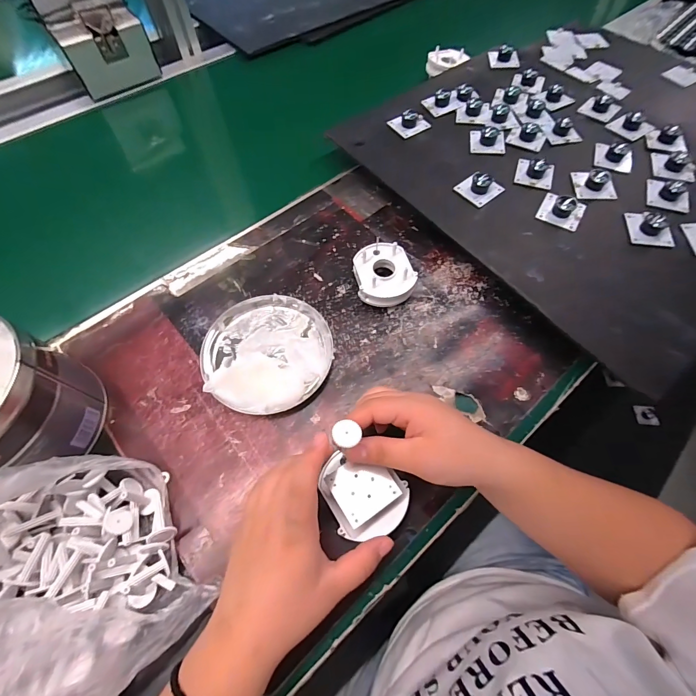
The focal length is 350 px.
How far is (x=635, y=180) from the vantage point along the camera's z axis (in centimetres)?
42.2

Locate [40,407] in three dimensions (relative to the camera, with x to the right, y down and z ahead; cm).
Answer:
(-23.9, 4.6, 27.3)

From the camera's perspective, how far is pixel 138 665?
23.3 centimetres

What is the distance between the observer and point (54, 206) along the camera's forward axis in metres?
0.666

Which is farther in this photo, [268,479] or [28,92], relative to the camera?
[28,92]

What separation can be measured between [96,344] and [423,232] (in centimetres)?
39.2

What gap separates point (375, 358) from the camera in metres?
0.359

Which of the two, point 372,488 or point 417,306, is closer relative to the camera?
point 372,488

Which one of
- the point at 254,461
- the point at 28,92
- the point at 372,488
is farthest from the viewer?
the point at 28,92

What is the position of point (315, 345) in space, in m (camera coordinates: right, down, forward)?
(-0.034, -0.003, 0.362)

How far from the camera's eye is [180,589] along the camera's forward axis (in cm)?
26.6

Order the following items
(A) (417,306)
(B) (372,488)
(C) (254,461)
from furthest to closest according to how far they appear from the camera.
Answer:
(A) (417,306)
(C) (254,461)
(B) (372,488)

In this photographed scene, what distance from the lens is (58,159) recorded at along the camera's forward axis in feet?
2.087

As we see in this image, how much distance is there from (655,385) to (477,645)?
0.260 metres

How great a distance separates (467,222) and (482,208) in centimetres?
2.9

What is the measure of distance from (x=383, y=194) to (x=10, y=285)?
0.772 m

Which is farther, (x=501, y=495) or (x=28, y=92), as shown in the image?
(x=28, y=92)

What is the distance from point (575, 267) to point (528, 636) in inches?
12.99

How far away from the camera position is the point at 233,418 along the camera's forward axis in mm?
331

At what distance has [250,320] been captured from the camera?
0.380 meters

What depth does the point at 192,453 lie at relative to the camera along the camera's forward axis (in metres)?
0.317

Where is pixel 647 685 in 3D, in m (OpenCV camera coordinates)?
(0.156, 0.175, 0.182)

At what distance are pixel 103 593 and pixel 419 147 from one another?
0.559 metres
